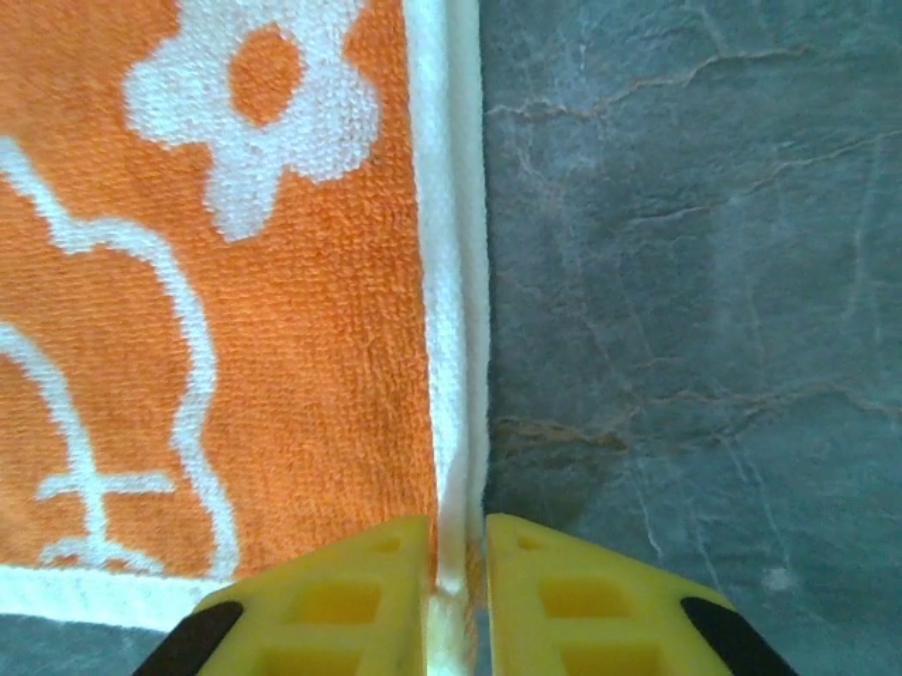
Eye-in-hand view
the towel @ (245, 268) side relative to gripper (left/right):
left
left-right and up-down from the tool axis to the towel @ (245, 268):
left: 0.040 meters, then up: 0.039 meters
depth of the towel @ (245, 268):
0.103 meters
